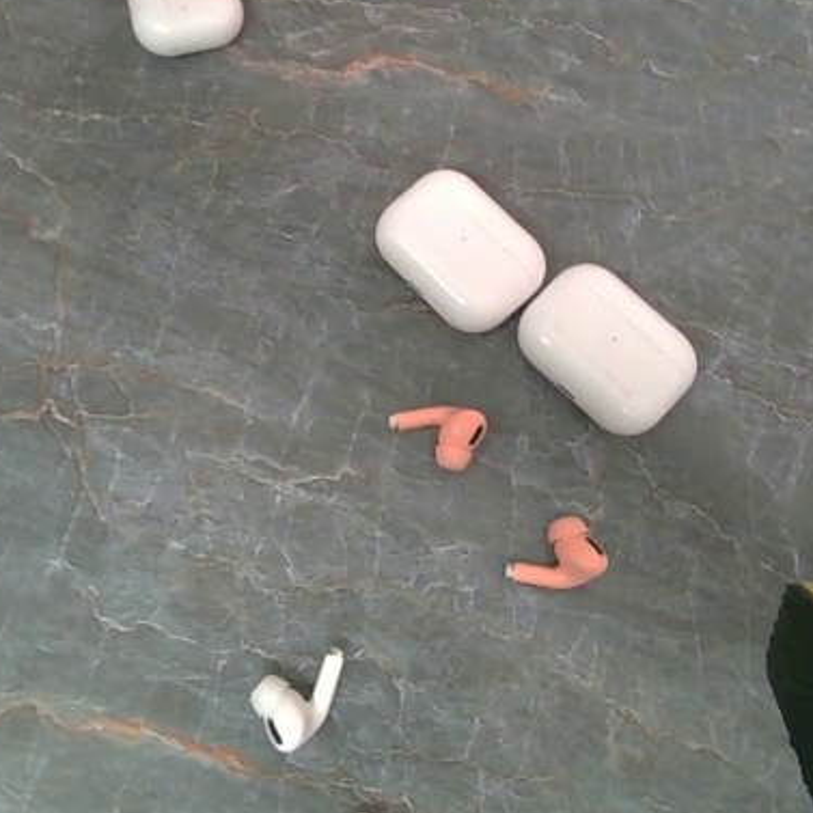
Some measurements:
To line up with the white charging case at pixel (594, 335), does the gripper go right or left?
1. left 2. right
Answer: 2. right
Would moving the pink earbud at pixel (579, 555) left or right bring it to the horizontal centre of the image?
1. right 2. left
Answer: 2. left
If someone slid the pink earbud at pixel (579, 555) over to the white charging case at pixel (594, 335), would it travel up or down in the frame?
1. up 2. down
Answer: 1. up
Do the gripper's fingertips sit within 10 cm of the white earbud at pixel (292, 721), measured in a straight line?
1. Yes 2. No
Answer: 2. No
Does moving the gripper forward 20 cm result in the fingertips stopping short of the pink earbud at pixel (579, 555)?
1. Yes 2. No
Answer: 2. No
